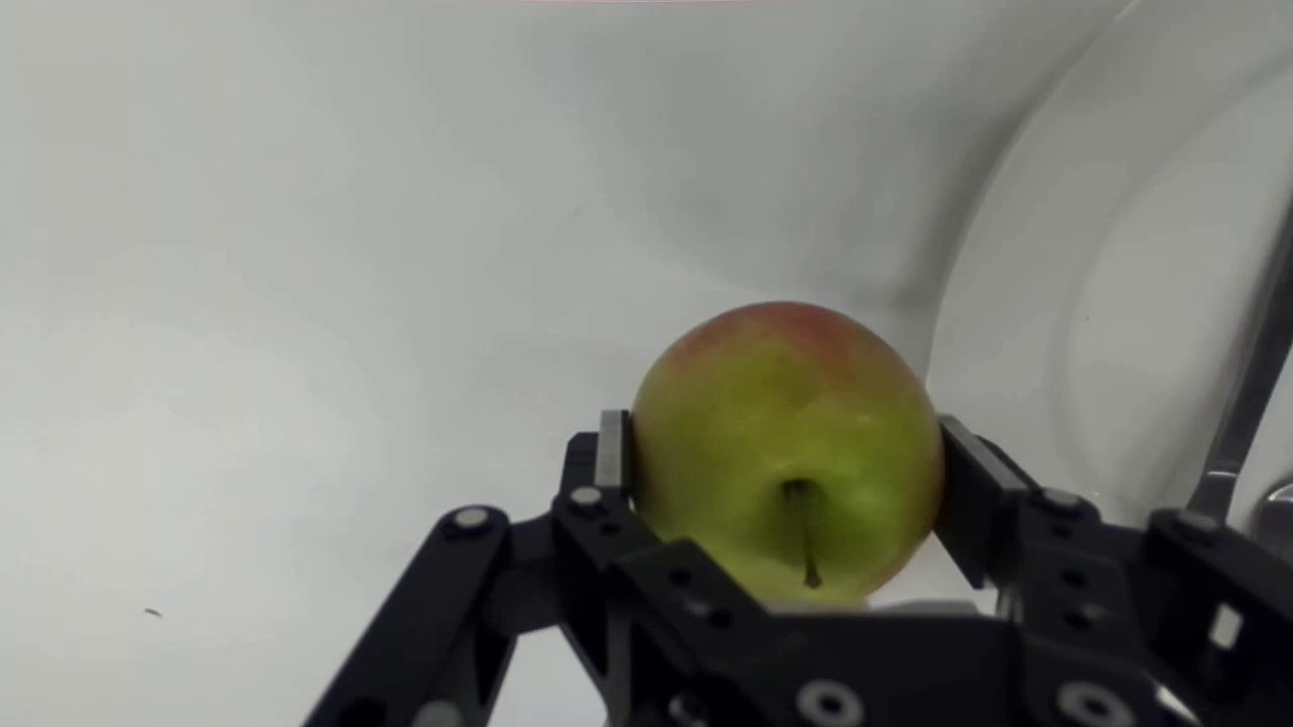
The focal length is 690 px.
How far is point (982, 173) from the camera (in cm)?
19.6
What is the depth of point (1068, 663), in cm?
7.6
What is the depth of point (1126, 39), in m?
0.17
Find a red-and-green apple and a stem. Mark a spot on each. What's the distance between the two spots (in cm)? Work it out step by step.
Red-and-green apple: pixel (788, 440), depth ≈ 13.3 cm
Stem: pixel (796, 488), depth ≈ 13.8 cm
Gap in the image plane ≈ 1.0 cm
Depth gap = 13.8 - 13.3 = 0.5 cm
Distance = √(gap in the image plane² + depth gap²) = √(1.0² + 0.5²) = 1.1 cm
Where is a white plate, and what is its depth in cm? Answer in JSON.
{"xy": [1093, 314], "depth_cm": 20.5}
